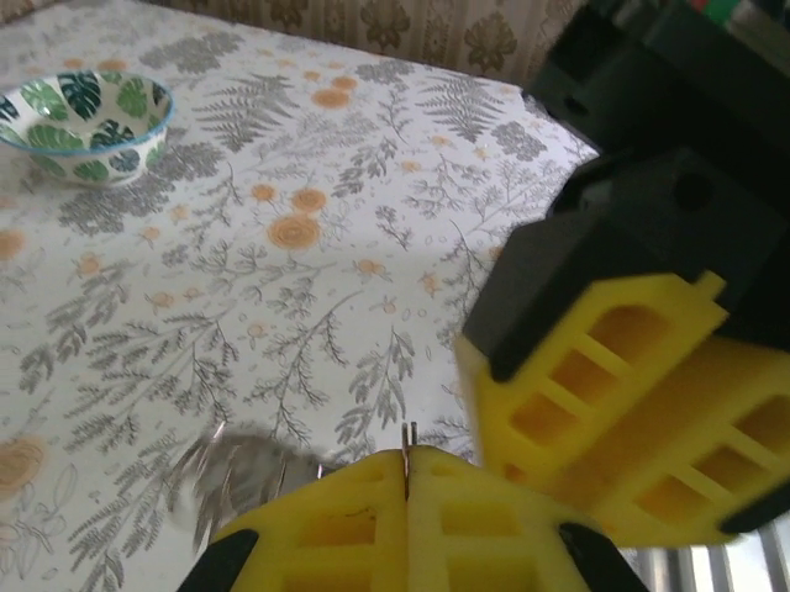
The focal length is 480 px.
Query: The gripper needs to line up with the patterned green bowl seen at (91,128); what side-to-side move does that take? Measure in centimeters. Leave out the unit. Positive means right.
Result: -26.4
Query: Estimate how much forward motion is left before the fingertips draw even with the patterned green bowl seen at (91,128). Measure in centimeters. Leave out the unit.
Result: 35.6
